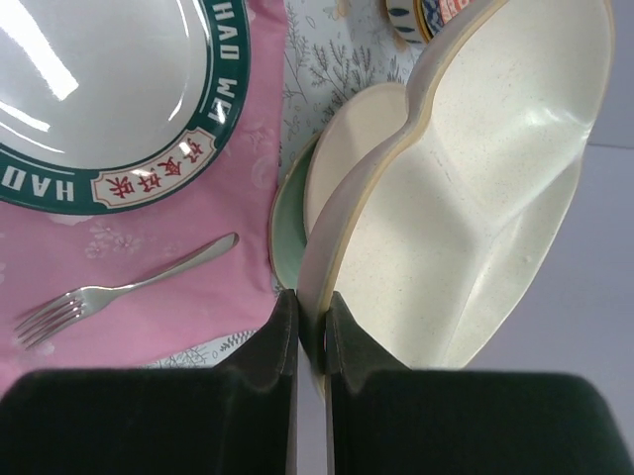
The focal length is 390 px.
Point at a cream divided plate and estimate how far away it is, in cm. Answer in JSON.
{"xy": [432, 237], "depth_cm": 18.1}
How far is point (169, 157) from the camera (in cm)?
26.4
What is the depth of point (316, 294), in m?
0.120
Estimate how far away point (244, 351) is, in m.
0.081
